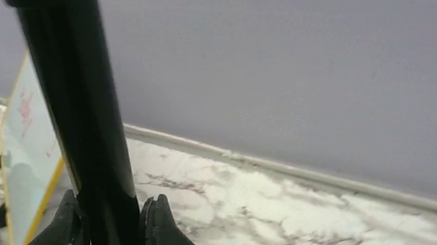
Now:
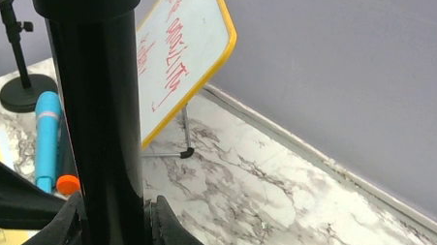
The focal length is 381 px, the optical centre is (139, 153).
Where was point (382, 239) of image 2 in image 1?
[289, 204]
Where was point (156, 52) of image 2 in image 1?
[37, 101]
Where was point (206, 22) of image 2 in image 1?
hidden
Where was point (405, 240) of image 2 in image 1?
[307, 198]
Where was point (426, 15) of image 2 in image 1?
[252, 8]
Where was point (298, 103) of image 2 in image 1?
[183, 110]
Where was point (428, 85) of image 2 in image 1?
[276, 63]
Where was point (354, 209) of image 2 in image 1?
[259, 187]
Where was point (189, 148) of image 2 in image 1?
hidden
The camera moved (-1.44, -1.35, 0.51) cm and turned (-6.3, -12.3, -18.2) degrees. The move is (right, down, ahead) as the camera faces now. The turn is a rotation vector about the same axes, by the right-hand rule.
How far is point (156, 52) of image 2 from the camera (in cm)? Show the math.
Same point in image 1: (37, 101)
Lens distortion: small
Without the rotation = (37, 101) rotated by (6.3, 12.3, 18.2) degrees = (146, 44)
Shift in x = 146 - 156 = -10 px
Pixels from centre = 146 - 139 = 7 px
Depth = (focal length * move right - pixels from centre * move ahead) / shift = (381 * (-1.44) - 7 * 0.51) / (-10) = (-548.64 - 3.57) / (-10) = -552.21 / (-10) = 55.2 cm
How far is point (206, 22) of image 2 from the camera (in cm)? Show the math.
Same point in image 1: hidden, so can't triangulate
Depth by eye ~ 43.2 cm
